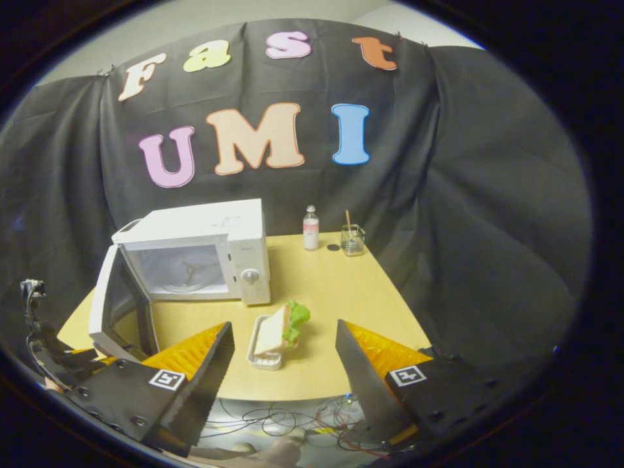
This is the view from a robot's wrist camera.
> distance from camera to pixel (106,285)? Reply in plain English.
Pixel (106,285) lies at roughly 270 millimetres from the camera.
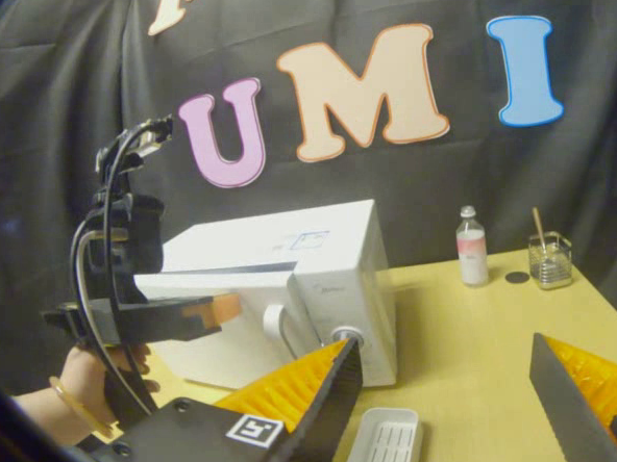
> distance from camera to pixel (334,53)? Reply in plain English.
Pixel (334,53) lies at roughly 658 millimetres from the camera.
